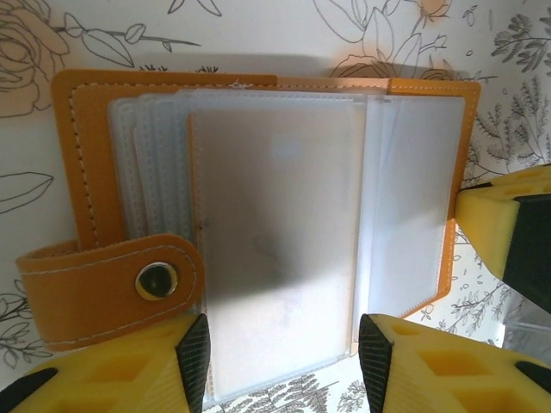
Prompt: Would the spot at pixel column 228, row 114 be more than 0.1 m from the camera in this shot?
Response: No.

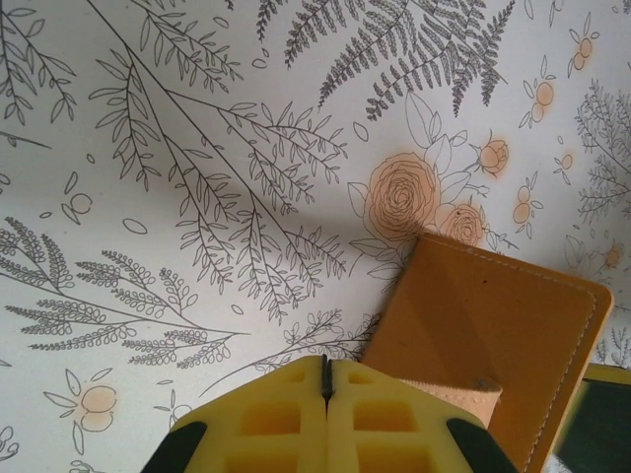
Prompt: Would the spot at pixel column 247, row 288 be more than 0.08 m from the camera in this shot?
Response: Yes.

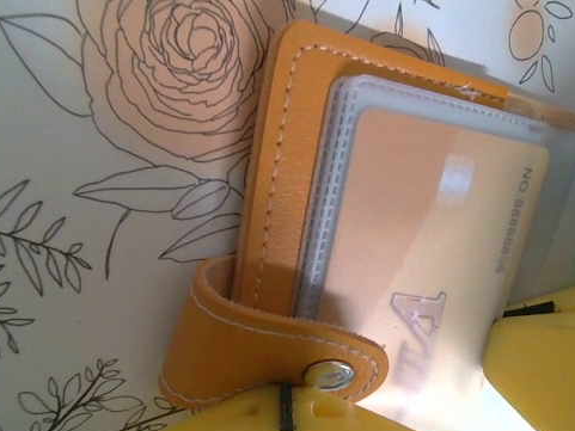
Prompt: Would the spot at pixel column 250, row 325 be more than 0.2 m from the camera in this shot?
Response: No.

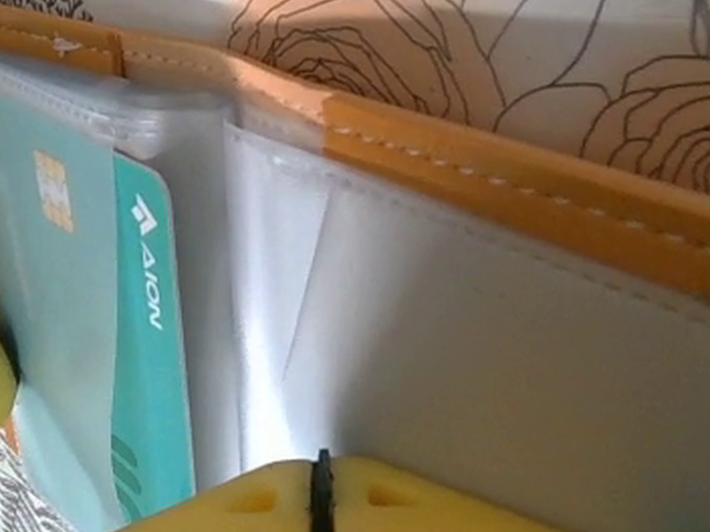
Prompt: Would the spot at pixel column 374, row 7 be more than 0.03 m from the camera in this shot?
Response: Yes.

